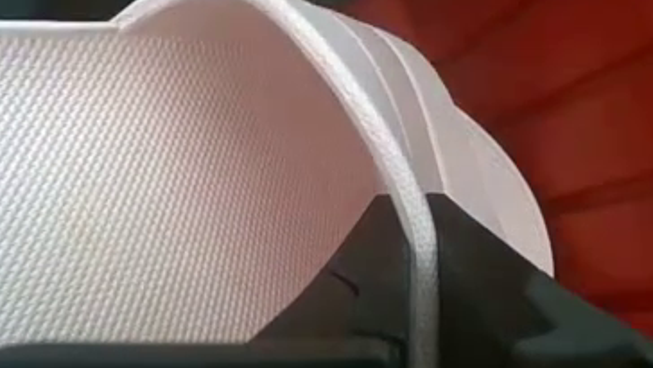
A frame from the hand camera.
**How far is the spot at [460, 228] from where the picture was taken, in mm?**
87 mm

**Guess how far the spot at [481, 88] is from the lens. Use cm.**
22.0 cm

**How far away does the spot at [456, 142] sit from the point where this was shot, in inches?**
5.2 in

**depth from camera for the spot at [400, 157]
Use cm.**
9.0 cm

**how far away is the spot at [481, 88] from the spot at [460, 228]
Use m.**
0.146 m

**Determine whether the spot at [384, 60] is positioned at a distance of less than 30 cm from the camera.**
Yes

